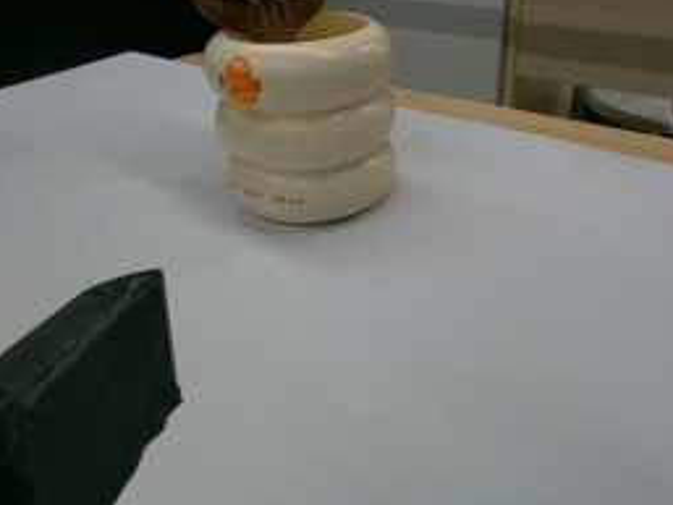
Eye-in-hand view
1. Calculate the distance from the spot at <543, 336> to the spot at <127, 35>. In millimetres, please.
1074 mm
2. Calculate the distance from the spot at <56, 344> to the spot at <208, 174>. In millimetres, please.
337 mm
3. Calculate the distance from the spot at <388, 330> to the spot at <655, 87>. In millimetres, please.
1337 mm
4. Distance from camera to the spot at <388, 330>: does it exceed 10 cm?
yes
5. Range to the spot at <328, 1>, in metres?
The depth is 1.688 m.
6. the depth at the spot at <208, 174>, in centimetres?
The depth is 39.7 cm.
